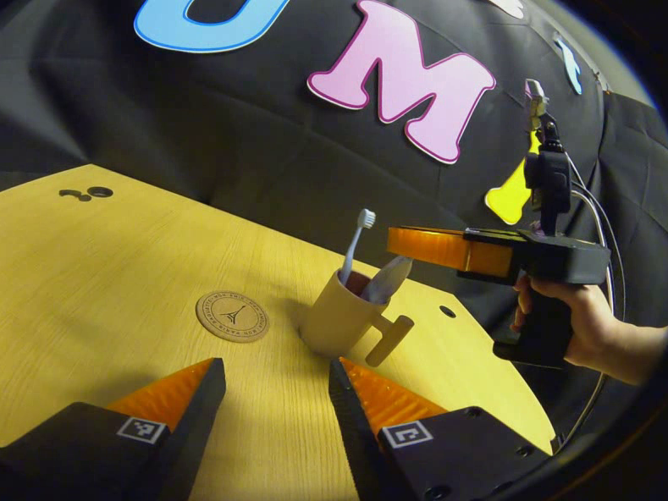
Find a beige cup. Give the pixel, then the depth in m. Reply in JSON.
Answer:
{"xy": [334, 323], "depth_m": 0.277}

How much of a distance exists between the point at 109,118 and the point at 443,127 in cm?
68.0

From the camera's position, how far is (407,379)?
31.6 cm

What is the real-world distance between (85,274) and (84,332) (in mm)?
88

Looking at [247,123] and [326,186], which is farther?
[326,186]

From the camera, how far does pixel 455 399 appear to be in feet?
1.015

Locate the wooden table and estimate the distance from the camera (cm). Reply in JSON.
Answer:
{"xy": [63, 288], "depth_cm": 15.9}

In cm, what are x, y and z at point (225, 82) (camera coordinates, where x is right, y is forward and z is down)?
(-17.2, 35.6, -33.3)

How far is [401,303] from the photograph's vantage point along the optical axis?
0.547m

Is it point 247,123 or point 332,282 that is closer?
point 332,282

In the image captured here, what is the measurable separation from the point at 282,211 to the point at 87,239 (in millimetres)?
388

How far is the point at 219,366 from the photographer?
5.21 inches

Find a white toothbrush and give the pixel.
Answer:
[367,220]

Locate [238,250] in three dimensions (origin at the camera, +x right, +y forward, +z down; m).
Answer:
(-0.157, 0.425, 0.000)

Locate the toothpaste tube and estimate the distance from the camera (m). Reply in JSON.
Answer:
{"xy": [387, 279], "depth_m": 0.271}

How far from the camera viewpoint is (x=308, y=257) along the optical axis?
21.33 inches

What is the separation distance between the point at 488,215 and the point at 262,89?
614 mm

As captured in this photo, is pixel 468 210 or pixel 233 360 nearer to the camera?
pixel 233 360

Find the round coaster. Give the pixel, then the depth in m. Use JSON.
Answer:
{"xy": [232, 315], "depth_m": 0.275}

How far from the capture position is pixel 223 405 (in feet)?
0.554

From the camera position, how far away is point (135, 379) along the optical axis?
14.2cm

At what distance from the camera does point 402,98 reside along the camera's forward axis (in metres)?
0.428
